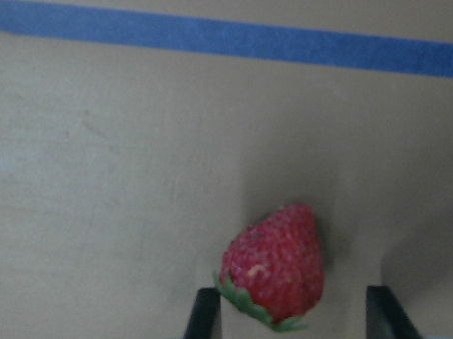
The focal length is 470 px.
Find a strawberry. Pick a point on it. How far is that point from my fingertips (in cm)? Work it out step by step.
Where the fingertips would meet: at (292, 313), depth ~ 16.0 cm
Strawberry: at (270, 277), depth ~ 13.3 cm
Ahead = object depth - fingertip depth = 13.3 - 16.0 = -2.7 cm
Right of the fingertips ~ -0.8 cm
Down from the fingertips ~ -2.0 cm
Straight-line distance = sqrt(ahead**2 + right**2 + down**2) = sqrt((-2.7)**2 + (-0.8)**2 + (-2.0)**2) = 3.5 cm
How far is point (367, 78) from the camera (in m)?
0.140
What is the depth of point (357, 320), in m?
0.164
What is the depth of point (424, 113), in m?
0.143
